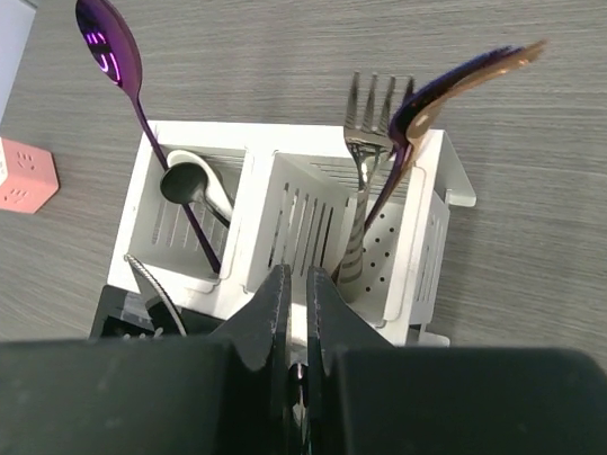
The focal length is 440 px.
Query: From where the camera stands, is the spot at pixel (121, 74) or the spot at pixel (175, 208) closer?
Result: That would be the spot at pixel (121, 74).
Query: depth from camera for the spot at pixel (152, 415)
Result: Depth: 3.3 centimetres.
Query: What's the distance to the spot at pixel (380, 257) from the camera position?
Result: Its depth is about 32.9 centimetres.
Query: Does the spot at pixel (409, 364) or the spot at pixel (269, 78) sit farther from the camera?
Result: The spot at pixel (269, 78) is deeper.
